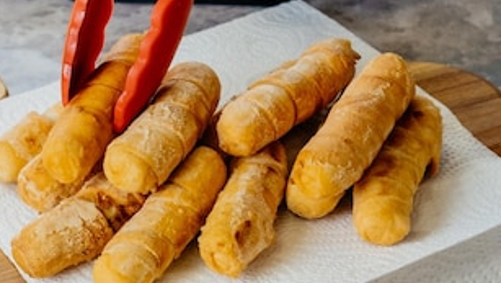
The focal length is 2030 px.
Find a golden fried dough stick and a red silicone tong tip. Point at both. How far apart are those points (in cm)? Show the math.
Golden fried dough stick: pixel (350, 136), depth ≈ 91.7 cm
Red silicone tong tip: pixel (160, 35), depth ≈ 93.9 cm
Gap across the image ≈ 9.7 cm
Depth gap = 93.9 − 91.7 = 2.2 cm
Total distance = √(gap across the image² + depth gap²) = √(9.7² + 2.2²) = 9.9 cm
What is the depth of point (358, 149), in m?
0.914
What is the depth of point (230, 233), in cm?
88.6
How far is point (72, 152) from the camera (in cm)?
92.3
